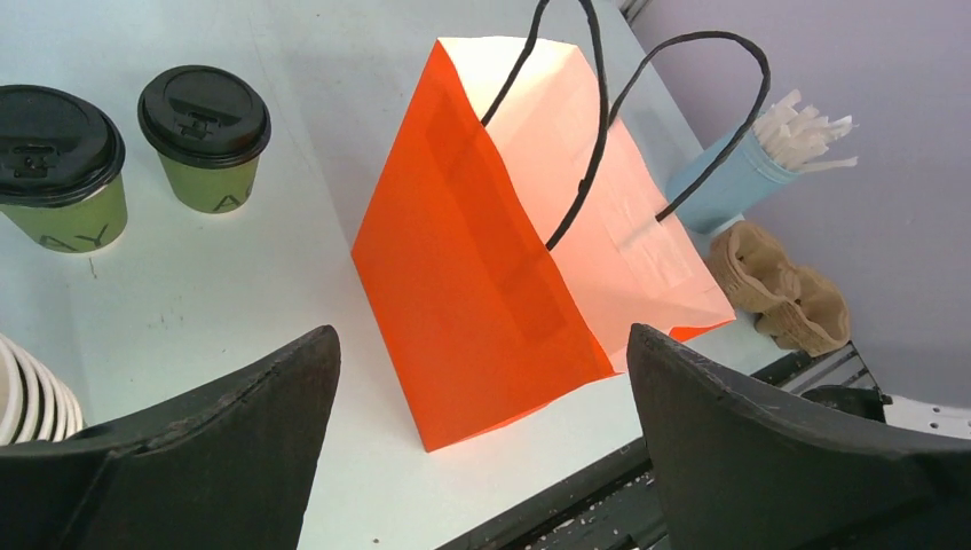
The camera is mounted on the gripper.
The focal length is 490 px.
jaw tip to the cup at (62, 146) distance:
0.33 m
the black lid at (204, 115) forward separation from the jaw tips along the approach axis:
0.24 m
left/right shift for the black lid at (204, 115):
0.21 m to the left
required lateral move for the bag at (507, 315):
Right
